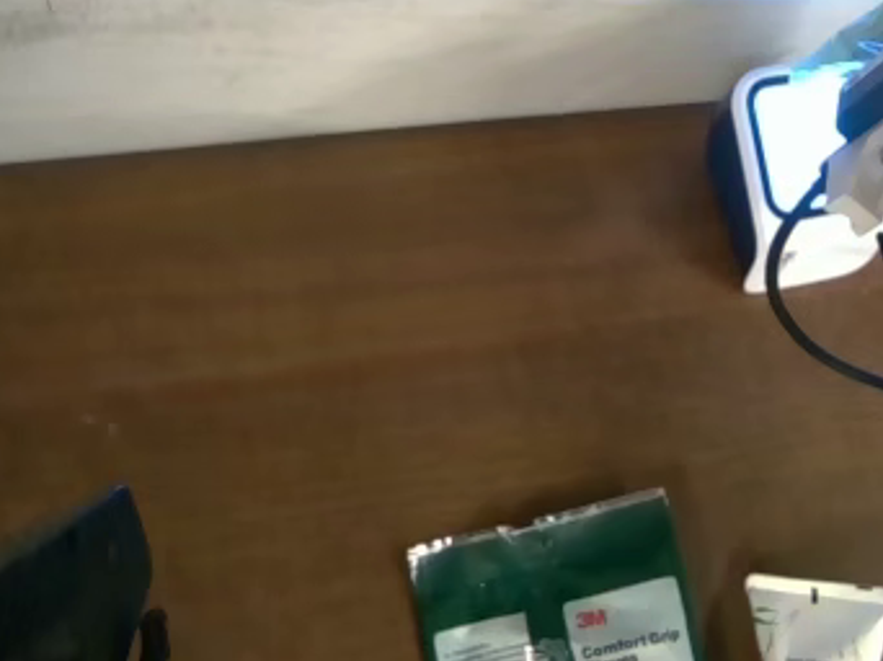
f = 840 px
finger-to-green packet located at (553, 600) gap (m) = 0.38
